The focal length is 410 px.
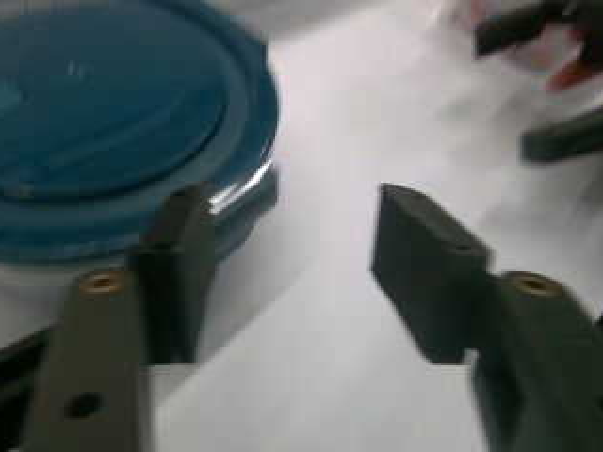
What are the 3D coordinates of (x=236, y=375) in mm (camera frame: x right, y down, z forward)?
(-26, 59, 159)

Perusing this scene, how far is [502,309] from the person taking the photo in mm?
70

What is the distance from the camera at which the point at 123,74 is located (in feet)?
0.519

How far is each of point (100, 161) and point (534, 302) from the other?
5.19 inches

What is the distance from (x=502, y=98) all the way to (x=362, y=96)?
11.8 cm

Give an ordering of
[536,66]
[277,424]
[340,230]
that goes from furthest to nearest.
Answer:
[536,66], [340,230], [277,424]

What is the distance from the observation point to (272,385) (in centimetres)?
16.0

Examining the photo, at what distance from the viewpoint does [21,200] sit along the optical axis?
0.124 meters

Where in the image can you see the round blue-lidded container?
(70, 132)

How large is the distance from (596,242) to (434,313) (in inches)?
9.13

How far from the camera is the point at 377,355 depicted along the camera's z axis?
0.591 ft

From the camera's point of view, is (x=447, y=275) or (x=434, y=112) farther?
(x=434, y=112)

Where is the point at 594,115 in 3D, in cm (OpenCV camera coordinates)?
(14.1, -5.3, 20.8)

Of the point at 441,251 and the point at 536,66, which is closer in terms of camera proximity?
the point at 441,251

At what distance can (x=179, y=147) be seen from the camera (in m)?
0.147

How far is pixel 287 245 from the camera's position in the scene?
20.0cm

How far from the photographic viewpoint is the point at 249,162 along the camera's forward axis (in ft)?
0.500

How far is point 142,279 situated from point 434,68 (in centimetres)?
31.2
